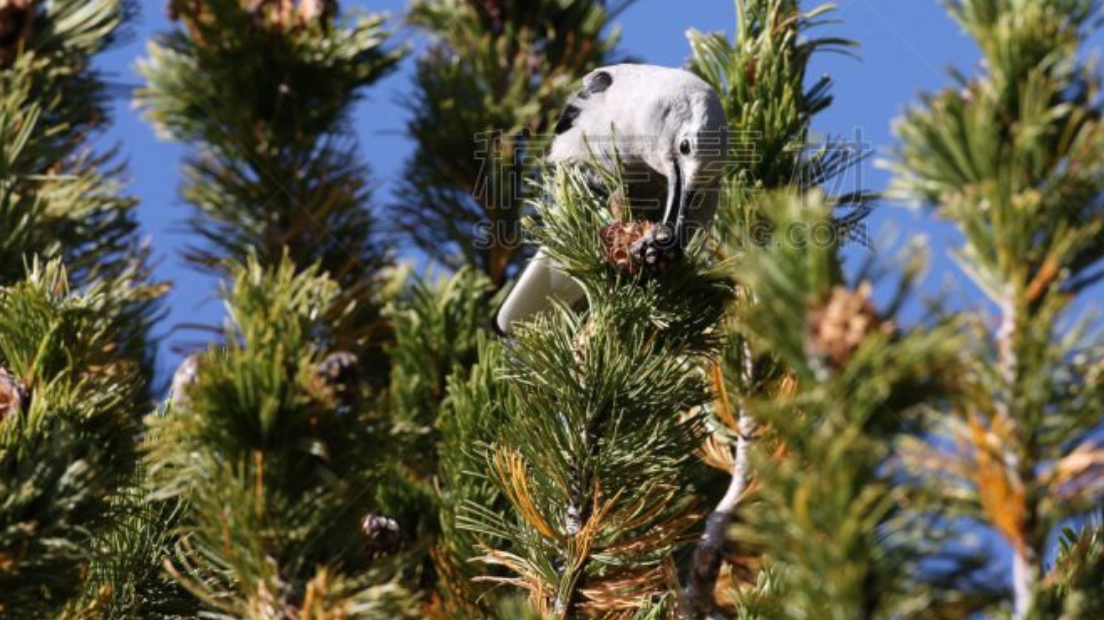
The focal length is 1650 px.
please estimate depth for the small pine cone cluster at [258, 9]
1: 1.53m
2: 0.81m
1
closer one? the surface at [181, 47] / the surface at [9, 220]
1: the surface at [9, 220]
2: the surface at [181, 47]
1
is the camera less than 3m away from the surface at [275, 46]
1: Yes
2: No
1
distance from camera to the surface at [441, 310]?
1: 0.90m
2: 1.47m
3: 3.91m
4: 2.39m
2
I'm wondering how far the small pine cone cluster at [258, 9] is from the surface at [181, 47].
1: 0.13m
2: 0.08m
2
